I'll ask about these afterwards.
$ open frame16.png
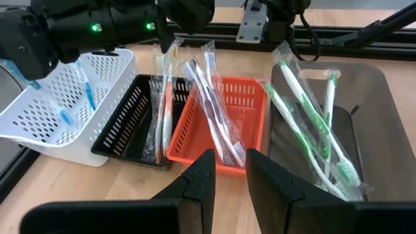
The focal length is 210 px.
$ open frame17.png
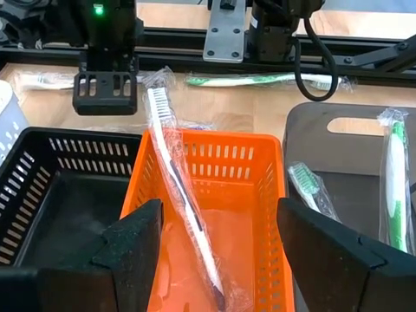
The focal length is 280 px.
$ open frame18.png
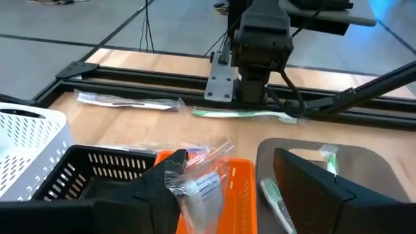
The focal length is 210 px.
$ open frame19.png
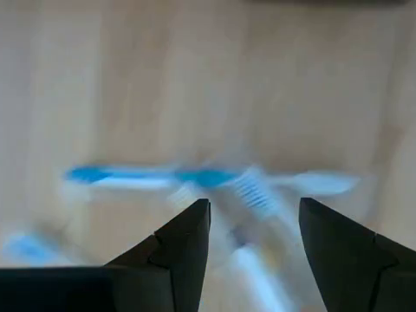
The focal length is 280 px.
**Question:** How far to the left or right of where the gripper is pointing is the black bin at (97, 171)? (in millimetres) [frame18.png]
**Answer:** left 156 millimetres

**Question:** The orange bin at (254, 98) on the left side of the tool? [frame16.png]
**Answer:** no

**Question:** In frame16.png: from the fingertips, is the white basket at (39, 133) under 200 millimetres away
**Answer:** no

